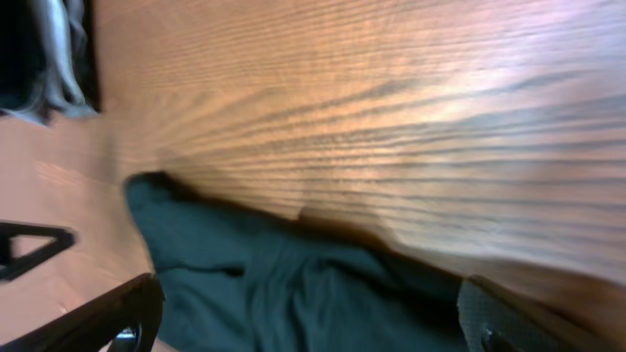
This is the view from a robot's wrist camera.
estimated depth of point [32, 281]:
0.860 metres
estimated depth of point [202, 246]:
0.282 metres
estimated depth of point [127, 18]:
0.347 metres
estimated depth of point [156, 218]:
0.301 metres
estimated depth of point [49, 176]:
0.645 metres
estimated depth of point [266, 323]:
0.245 metres
